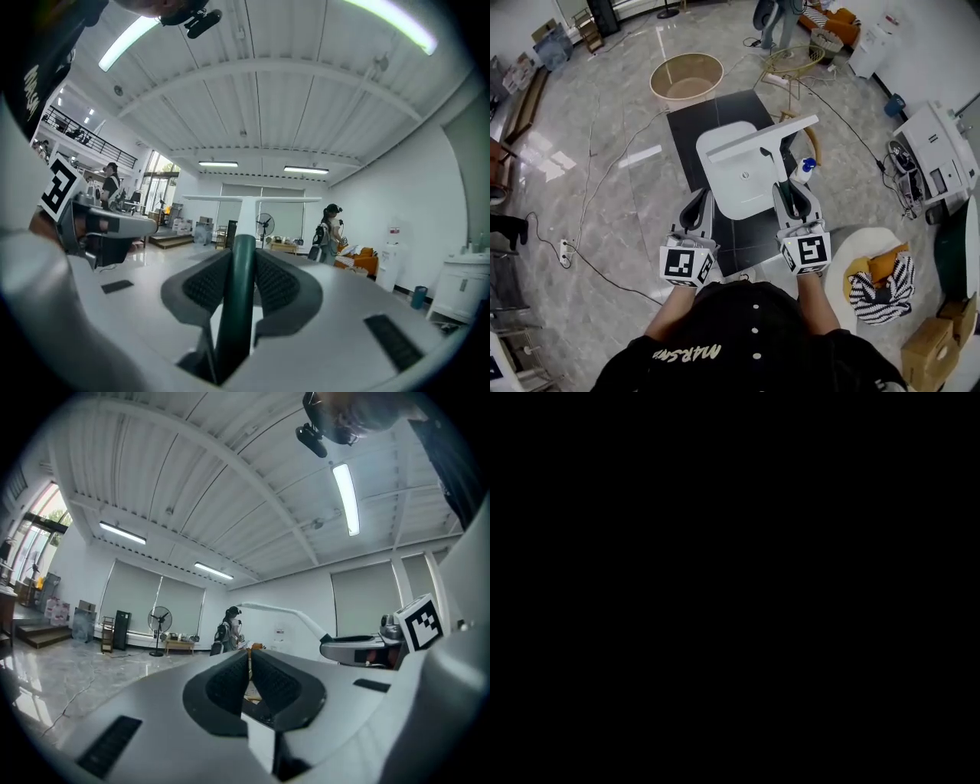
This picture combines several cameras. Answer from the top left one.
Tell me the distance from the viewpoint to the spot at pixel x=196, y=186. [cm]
I'd say 482.5 cm.
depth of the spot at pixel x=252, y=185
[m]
4.486 m.
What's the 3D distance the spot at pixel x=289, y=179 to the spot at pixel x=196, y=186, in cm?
Straight line: 387.0 cm.
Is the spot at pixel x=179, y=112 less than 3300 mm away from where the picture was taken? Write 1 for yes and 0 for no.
1
